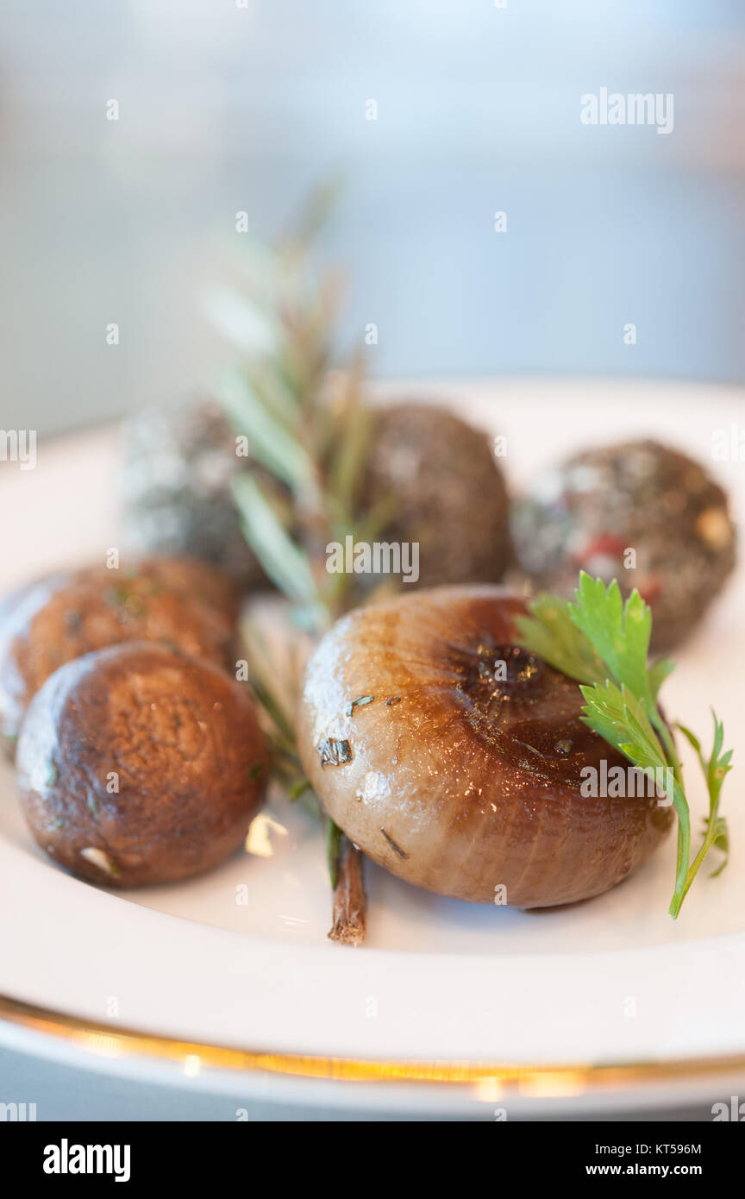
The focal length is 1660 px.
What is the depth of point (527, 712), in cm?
19.6
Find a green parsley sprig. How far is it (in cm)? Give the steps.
Position in the image: (628, 700)
Opposite edges: (551, 595), (723, 866)
Apparent span = √((723 − 551)² + (866 − 595)²) = 321 px
Physical span ≈ 3.7 cm
Distance from the camera = focal length × physical span ÷ apparent span = 1660 × 3.7 ÷ 321 = 19.1 cm
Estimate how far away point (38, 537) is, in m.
0.291
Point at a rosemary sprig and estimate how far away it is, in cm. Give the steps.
Position in the image: (298, 471)
Opposite edges: (310, 202), (341, 939)
Apparent span = √((341 − 310)² + (939 − 202)²) = 738 px
Physical span ≈ 12.1 cm
Distance from the camera = focal length × physical span ÷ apparent span = 1660 × 12.1 ÷ 738 = 27.2 cm
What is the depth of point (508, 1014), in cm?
18.0
